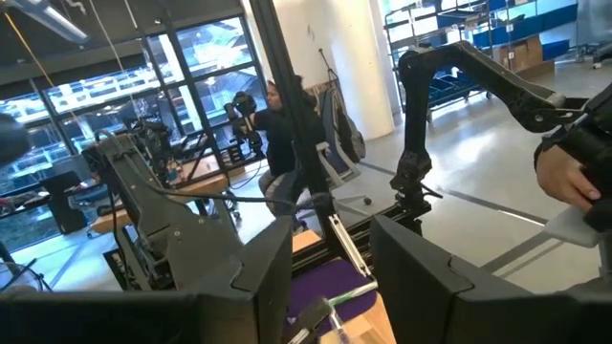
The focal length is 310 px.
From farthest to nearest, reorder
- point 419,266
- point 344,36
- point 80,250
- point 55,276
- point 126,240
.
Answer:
point 344,36 → point 80,250 → point 55,276 → point 126,240 → point 419,266

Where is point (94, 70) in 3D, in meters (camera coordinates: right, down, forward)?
(-2.684, -1.317, 3.849)

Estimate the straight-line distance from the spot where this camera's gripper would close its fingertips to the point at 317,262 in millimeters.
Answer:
649

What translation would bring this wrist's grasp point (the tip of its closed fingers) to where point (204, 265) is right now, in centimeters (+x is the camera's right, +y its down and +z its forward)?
(-10.6, 6.4, 17.6)

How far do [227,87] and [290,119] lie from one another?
14.208 feet

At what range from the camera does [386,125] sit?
4.761 meters

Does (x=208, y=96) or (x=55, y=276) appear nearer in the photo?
(x=55, y=276)

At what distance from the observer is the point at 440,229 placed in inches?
87.67

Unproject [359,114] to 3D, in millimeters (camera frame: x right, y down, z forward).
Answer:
(779, -929, 4731)

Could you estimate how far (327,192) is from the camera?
707mm

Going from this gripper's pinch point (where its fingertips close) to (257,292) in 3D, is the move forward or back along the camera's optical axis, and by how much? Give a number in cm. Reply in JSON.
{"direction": "back", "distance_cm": 5.2}

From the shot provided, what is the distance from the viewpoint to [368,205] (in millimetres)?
2807

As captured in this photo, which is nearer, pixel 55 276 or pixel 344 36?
pixel 55 276

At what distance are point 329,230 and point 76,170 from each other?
14.077ft

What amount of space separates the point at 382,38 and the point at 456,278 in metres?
5.190

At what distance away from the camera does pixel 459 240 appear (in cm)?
205.1

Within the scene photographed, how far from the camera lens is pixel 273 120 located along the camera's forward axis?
2227 mm

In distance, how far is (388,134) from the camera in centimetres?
480.7

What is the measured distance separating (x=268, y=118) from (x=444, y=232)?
1487mm

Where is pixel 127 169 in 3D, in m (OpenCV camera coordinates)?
(-0.239, -0.007, 0.408)

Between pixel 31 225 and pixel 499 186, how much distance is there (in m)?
5.081

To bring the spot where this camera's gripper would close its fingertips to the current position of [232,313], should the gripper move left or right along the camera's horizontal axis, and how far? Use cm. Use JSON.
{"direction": "left", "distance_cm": 2.1}

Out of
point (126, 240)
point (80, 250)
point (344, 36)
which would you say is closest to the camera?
point (126, 240)

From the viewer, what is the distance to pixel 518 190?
2398 mm

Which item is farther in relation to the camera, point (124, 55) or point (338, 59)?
point (338, 59)

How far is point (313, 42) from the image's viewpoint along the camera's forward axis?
15.174 feet

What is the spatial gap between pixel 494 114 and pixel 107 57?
5.239 m
